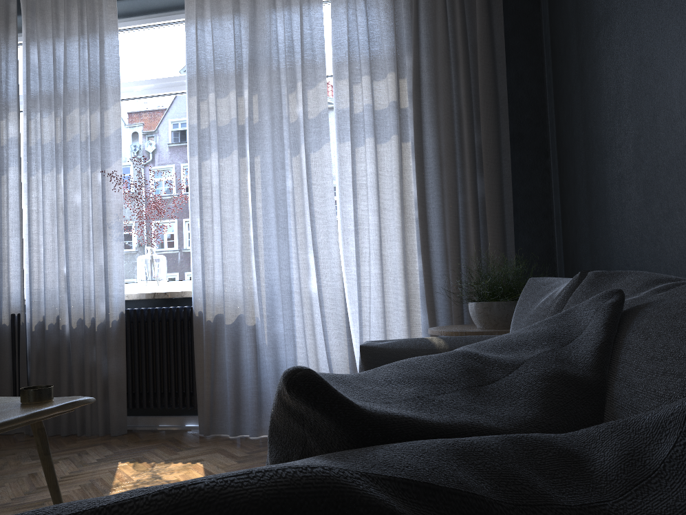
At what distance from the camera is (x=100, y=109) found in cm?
368

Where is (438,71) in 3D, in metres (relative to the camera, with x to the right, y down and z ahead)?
(0.52, -1.01, 3.33)

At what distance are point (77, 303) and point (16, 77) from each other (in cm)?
152

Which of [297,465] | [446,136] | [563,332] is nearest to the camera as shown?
[297,465]

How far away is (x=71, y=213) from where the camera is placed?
3.68 metres

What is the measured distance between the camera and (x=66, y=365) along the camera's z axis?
3.63 m

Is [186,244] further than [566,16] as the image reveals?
Yes

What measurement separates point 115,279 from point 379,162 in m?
1.71

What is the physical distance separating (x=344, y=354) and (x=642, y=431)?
2.91 meters

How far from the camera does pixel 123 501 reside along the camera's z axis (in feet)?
0.97

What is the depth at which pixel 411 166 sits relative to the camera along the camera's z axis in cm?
330

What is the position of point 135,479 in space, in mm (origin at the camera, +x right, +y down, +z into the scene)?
(-912, 974, 2657)

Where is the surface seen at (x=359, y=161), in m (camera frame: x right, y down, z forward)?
(0.09, -0.53, 3.35)

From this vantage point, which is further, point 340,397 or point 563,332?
point 563,332

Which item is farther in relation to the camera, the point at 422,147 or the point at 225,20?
the point at 225,20

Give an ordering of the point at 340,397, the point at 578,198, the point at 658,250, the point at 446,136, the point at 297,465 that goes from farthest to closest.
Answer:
the point at 446,136 > the point at 578,198 > the point at 658,250 > the point at 340,397 > the point at 297,465

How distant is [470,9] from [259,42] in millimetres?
1203

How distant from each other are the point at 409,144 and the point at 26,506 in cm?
244

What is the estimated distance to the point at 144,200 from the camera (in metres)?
3.73

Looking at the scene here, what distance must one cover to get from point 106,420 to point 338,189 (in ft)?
6.36

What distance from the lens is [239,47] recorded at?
11.6ft

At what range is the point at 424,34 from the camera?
3366 mm

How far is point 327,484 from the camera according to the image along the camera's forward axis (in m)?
0.32
